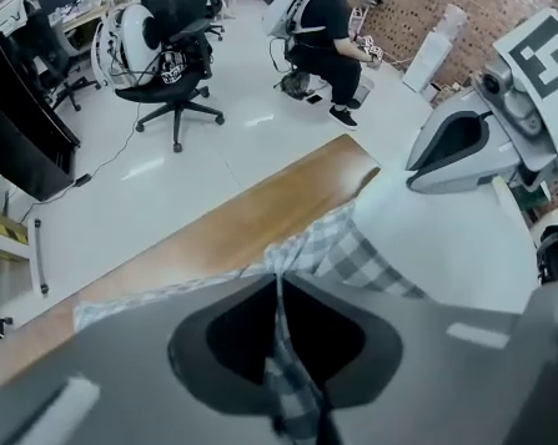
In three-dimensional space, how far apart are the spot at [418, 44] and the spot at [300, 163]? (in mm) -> 3366 mm.
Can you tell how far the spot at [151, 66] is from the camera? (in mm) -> 616 mm.
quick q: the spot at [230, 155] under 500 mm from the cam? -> Nope.
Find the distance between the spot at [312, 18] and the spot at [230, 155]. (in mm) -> 1023 mm.
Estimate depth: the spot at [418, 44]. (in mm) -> 1578 mm.
